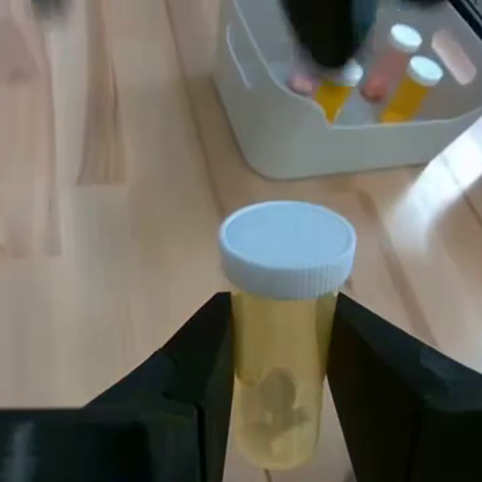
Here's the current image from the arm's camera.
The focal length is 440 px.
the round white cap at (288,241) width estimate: 2.3 cm
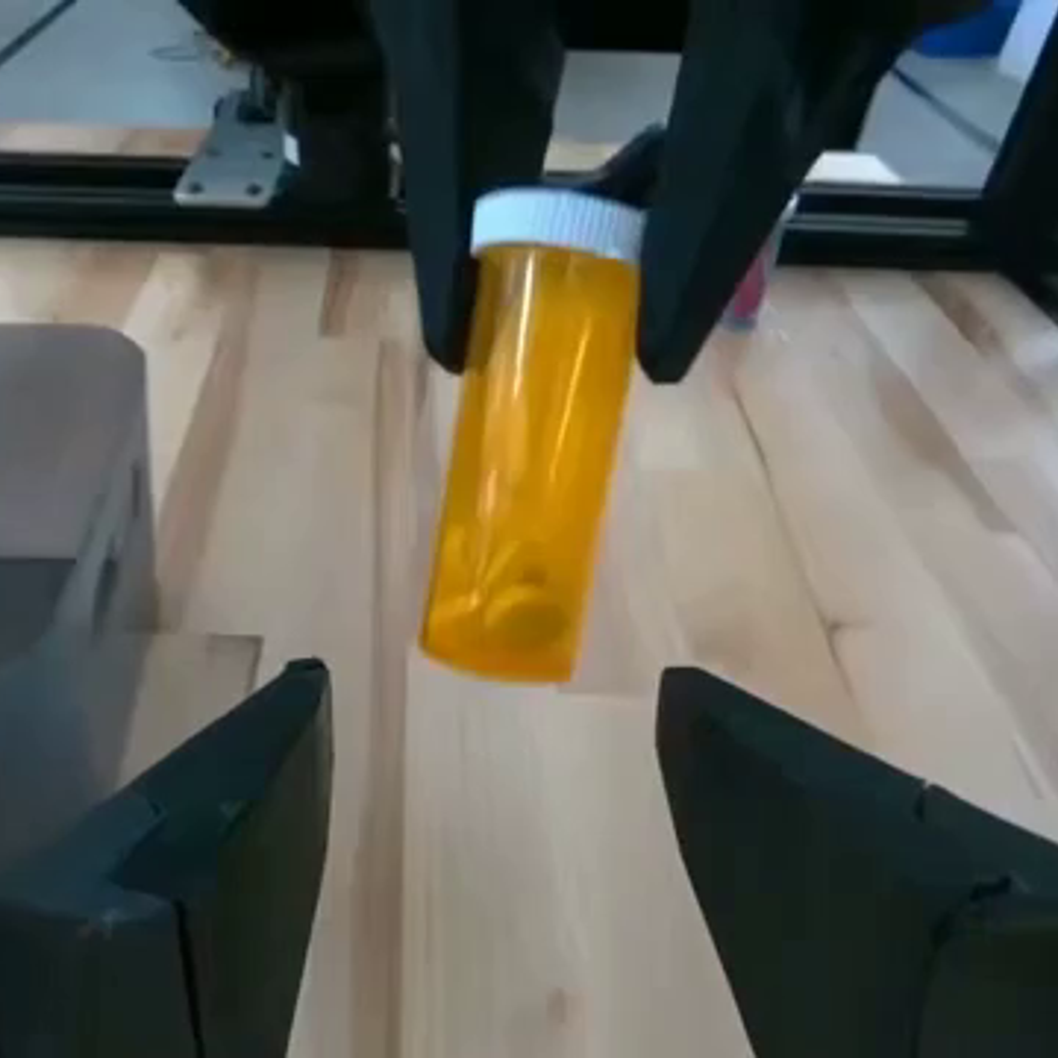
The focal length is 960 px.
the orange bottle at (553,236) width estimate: 2.1 cm
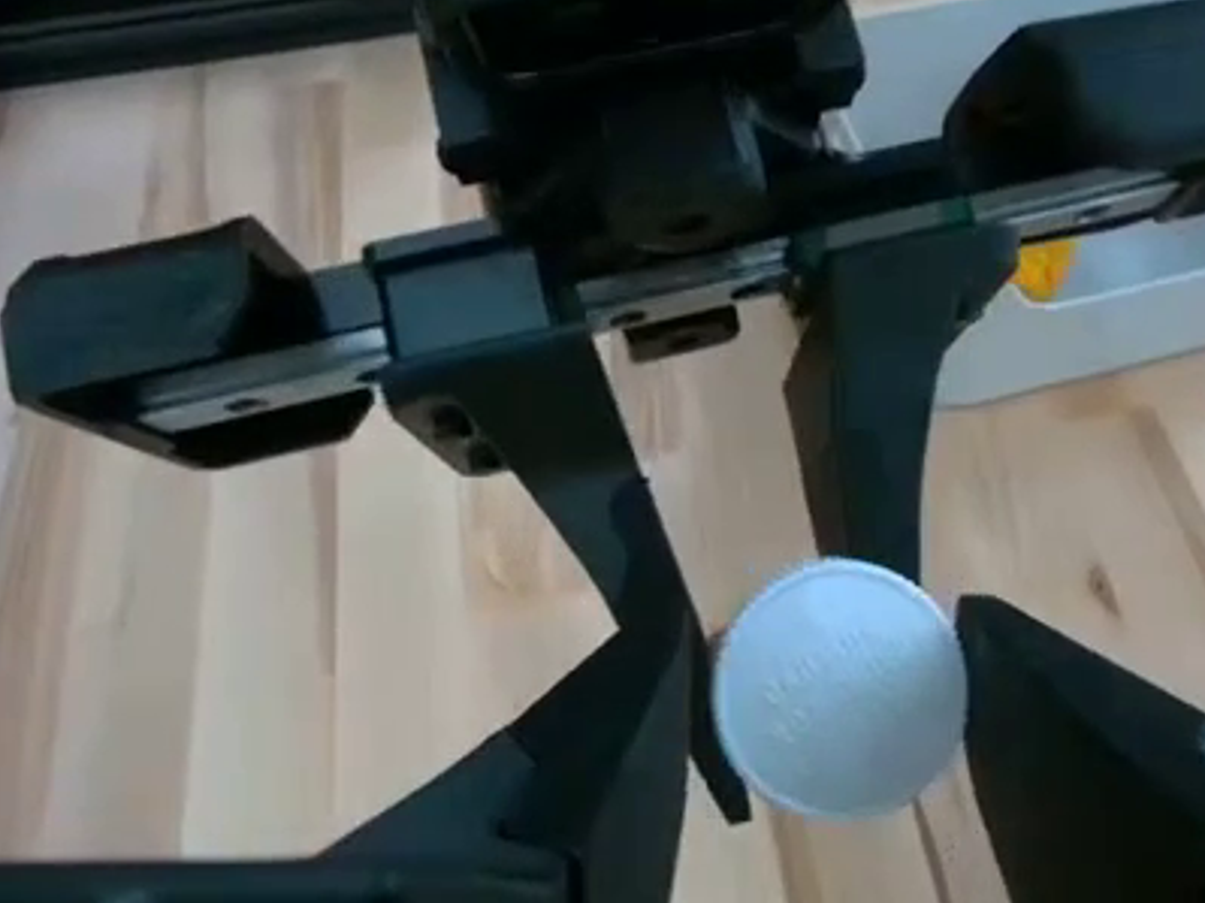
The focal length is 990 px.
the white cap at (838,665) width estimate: 2.6 cm
